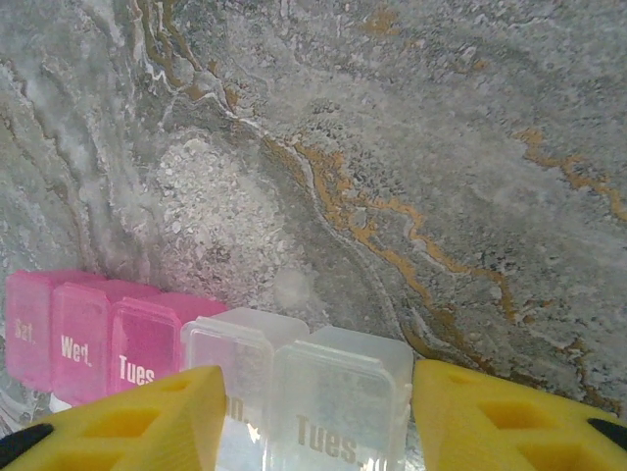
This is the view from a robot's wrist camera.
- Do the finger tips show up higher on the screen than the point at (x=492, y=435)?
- Yes.
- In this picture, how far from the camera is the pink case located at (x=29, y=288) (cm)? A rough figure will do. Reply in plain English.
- It's roughly 13 cm from the lens.
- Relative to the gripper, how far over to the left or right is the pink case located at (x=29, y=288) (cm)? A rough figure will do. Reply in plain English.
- 10 cm to the left to line up with the pink case located at (x=29, y=288).
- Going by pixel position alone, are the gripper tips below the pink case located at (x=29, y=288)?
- Yes.
